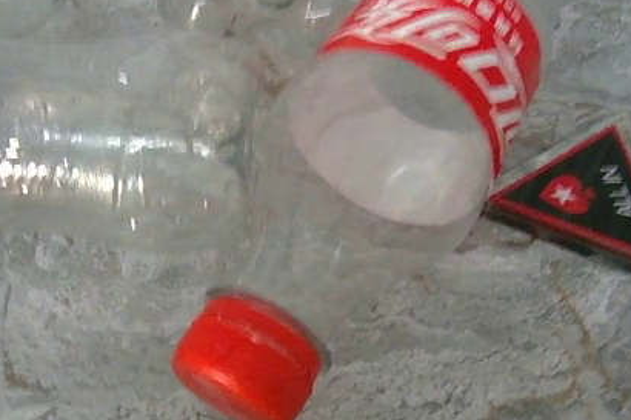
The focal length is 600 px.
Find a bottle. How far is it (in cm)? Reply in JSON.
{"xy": [380, 146], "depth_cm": 14.2}
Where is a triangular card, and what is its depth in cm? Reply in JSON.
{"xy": [582, 196], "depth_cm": 19.1}
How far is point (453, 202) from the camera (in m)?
0.148
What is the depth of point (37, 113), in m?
0.156
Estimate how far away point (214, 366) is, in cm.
11.9
